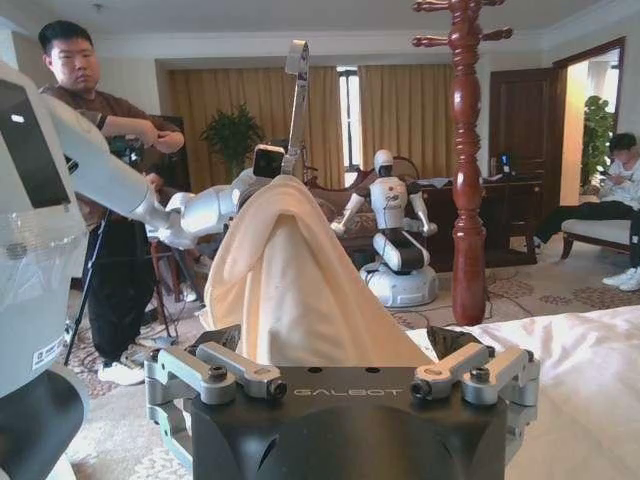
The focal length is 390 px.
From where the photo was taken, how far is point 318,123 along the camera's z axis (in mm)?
4967

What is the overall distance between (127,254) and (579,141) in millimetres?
5212

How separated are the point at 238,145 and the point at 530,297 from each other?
327.6 centimetres

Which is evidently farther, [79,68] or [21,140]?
[79,68]

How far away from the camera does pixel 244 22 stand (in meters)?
3.846

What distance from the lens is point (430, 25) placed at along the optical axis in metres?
4.262

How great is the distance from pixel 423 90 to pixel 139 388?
4.861 meters

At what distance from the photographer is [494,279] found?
331.0cm

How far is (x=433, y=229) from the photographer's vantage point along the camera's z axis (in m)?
3.057

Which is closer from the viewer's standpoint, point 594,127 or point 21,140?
point 21,140

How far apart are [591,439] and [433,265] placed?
3.019 meters

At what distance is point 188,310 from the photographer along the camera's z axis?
291.2cm

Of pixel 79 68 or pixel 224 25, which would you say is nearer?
pixel 79 68

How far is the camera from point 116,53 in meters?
4.055

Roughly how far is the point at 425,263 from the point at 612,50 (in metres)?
3.268

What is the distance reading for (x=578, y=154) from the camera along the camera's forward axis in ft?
15.643

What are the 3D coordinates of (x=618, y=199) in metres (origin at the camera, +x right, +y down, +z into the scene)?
(2.857, -0.410, 3.641)

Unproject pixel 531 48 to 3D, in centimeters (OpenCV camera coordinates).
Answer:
(258.9, -232.8, 462.8)

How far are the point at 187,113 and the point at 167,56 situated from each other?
2.243 ft

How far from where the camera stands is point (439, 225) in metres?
3.442

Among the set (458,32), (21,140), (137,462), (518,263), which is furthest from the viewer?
(518,263)

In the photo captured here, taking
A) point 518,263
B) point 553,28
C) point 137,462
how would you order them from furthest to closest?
1. point 553,28
2. point 518,263
3. point 137,462

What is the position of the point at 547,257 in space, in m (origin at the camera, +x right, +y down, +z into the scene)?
(2.315, 0.145, 3.865)
